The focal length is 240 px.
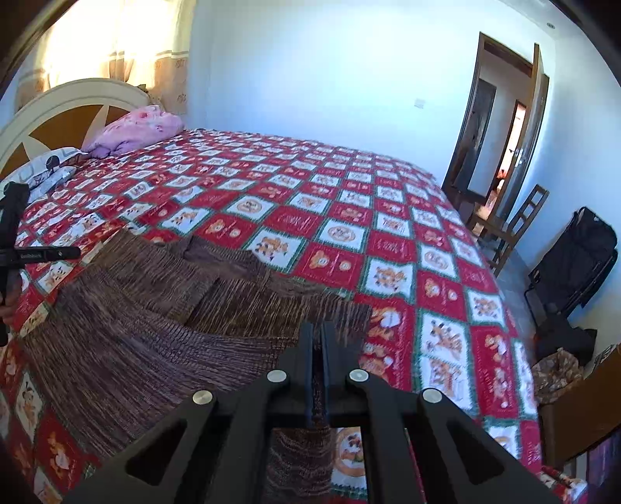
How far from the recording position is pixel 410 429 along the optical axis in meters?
0.06

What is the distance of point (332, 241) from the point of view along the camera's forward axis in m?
0.41

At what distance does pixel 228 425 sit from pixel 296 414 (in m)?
0.02

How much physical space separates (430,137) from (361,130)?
62.9 centimetres

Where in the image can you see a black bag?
[574, 264]

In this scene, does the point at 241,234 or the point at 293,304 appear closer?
the point at 293,304

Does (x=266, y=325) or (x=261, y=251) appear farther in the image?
(x=261, y=251)

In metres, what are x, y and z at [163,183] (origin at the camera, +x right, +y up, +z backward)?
(-0.426, 0.238, -0.554)

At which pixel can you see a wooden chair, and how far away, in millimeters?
(512,225), 1310 millimeters

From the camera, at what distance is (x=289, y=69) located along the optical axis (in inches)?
62.63

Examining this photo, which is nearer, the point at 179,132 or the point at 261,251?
the point at 261,251

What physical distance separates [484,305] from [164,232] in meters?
0.57

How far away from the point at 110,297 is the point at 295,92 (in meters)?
2.20

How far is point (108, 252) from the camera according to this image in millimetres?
279

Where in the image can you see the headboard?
(58, 113)

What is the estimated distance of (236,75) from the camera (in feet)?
5.48

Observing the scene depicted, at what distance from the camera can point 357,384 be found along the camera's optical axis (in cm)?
7.1

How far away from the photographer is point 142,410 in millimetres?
149

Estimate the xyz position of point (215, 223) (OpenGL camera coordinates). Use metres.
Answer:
(-0.177, 0.078, -0.403)

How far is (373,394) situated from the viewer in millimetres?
66

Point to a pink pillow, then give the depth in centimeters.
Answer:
[136, 129], 86.7 centimeters

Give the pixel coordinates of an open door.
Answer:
(531, 121)
